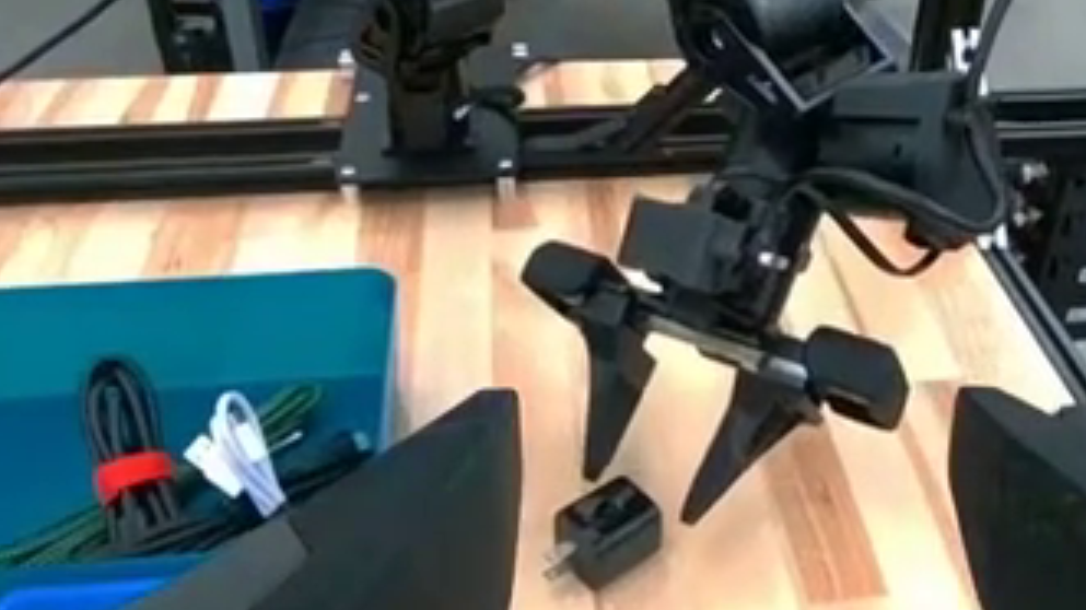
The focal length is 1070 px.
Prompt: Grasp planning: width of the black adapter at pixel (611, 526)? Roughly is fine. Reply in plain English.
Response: 0.04 meters or so.

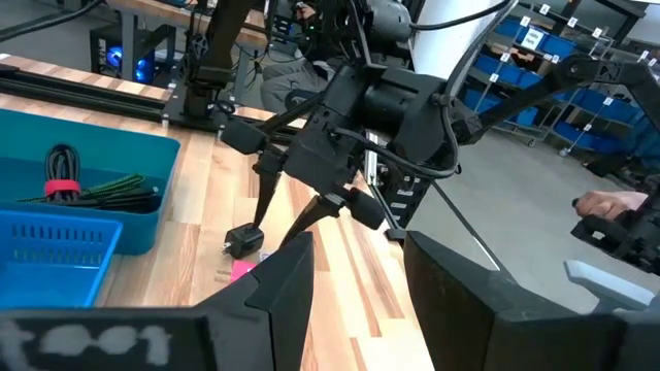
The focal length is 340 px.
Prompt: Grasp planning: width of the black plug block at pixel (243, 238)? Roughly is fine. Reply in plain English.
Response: 0.05 meters or so.

